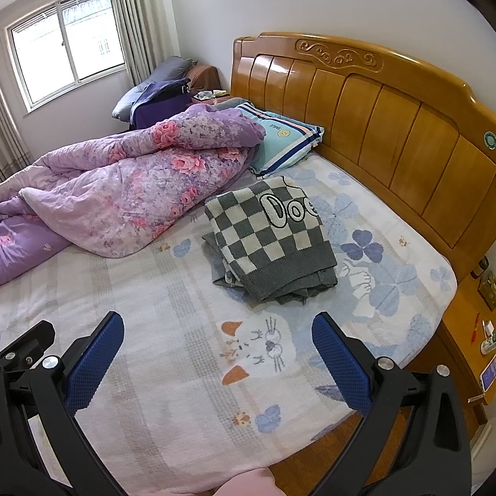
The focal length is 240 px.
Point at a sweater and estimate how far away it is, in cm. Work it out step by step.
Location: (273, 244)
Opposite edges: (247, 186), (285, 296)
Size in the image = √((285 - 247)² + (296 - 186)²) = 116 px
Physical size ≈ 31.0 cm
Distance = focal length × physical size / size in the image = 240 × 31.0 / 116 = 64.1 cm
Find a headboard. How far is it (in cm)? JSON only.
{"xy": [387, 111], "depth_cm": 56.3}
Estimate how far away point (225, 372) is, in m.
0.492
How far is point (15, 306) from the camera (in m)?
0.663
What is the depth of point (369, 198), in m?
0.761
